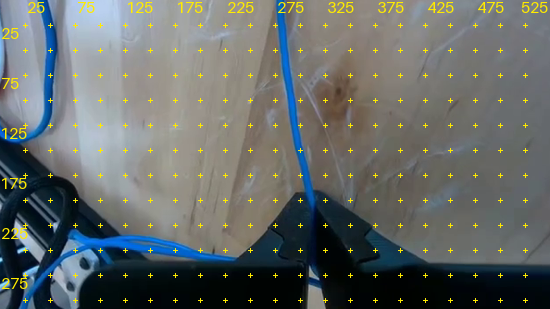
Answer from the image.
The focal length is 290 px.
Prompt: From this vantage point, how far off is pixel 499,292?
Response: Somewhere near 3.4 centimetres.

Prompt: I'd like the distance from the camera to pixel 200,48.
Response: It's about 11.6 centimetres away.

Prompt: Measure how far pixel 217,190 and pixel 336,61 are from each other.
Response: My estimate is 7.8 centimetres.

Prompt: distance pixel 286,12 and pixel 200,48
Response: I'd say 4.0 centimetres.

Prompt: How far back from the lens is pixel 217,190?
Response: Around 13.3 centimetres.

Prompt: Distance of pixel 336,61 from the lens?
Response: Somewhere near 9.3 centimetres.

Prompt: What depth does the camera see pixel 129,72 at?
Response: 13.8 centimetres.

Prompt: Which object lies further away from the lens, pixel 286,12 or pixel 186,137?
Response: Pixel 186,137 is farther.

